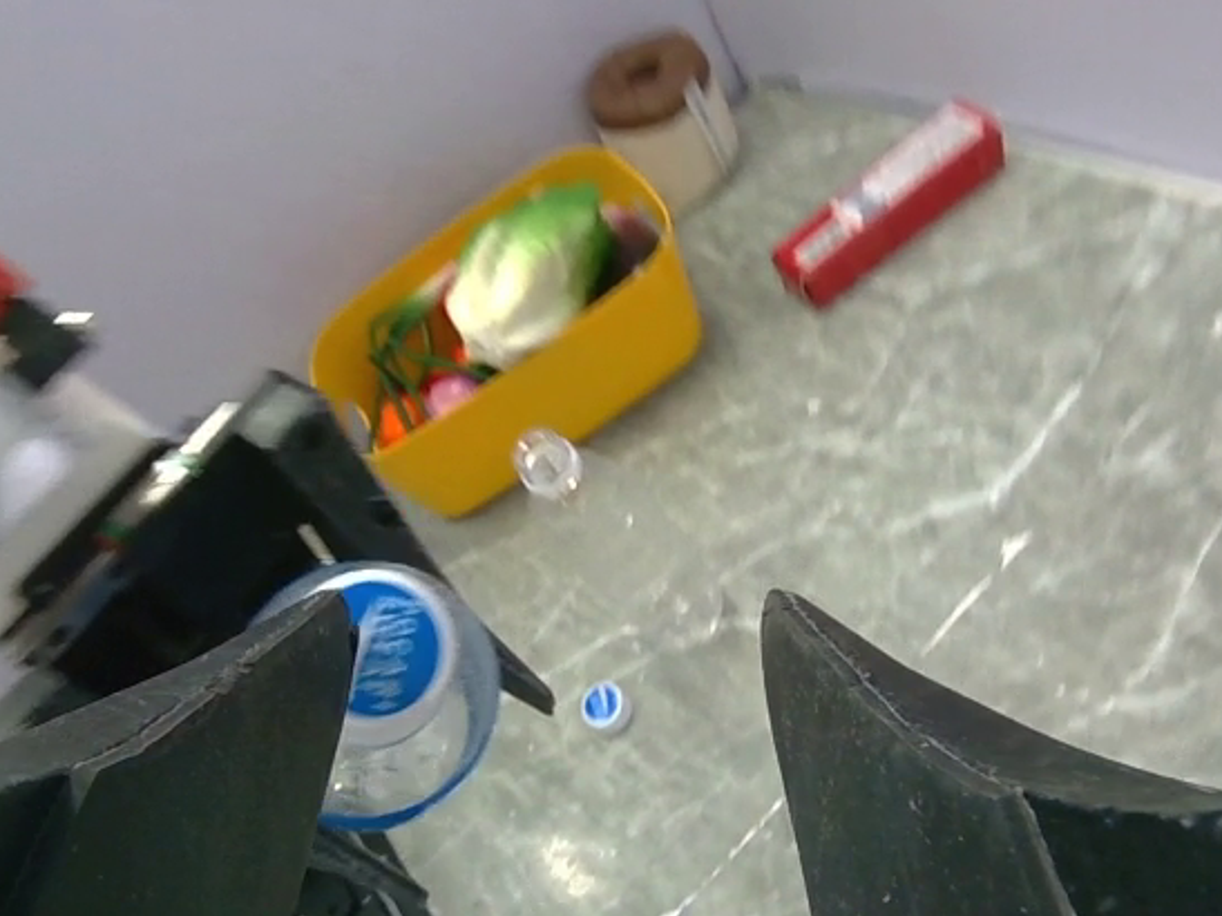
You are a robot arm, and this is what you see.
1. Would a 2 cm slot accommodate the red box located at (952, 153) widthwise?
No
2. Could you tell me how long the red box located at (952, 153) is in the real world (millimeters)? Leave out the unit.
191
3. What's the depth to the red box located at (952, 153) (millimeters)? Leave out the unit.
654
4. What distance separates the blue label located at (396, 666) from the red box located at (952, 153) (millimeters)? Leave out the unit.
634
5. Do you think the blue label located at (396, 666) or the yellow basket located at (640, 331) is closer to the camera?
blue label
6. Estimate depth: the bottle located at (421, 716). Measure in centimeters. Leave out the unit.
19
